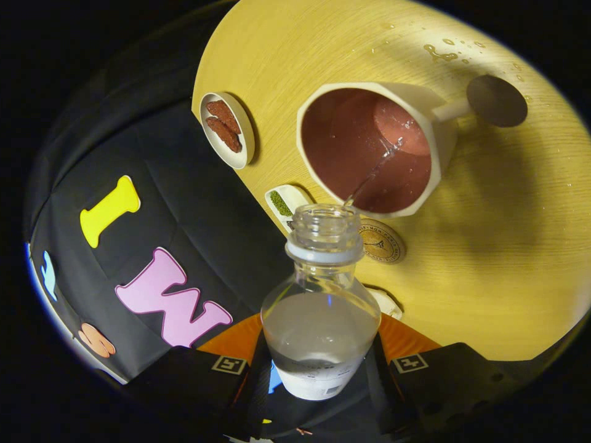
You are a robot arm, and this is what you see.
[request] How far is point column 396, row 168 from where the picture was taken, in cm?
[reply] Estimated at 14.6 centimeters.
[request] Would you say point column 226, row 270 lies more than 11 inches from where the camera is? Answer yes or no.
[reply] yes
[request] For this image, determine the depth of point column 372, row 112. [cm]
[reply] Roughly 14.2 centimeters.
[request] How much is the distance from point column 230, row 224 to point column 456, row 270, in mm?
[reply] Estimated: 597 millimeters.
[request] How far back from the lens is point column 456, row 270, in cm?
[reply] 20.3 centimeters, roughly.
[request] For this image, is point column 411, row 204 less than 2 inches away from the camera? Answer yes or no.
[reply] no
